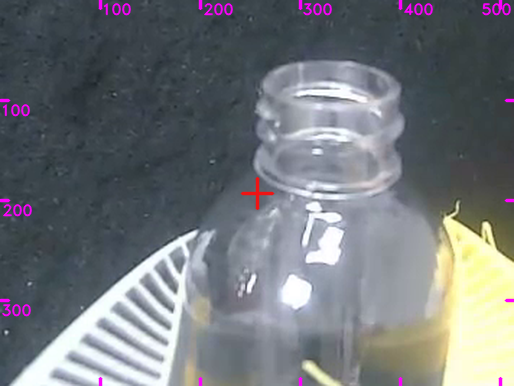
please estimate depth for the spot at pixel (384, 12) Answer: 21.0 centimetres
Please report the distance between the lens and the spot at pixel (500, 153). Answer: 20.3 centimetres
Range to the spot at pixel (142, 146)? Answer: 19.1 centimetres
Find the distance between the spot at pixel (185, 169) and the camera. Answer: 19.1 centimetres
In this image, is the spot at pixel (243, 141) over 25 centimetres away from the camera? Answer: no
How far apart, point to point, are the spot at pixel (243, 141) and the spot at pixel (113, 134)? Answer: 3.7 centimetres
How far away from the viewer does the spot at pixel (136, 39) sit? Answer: 19.8 centimetres
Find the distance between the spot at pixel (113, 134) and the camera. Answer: 19.1 centimetres
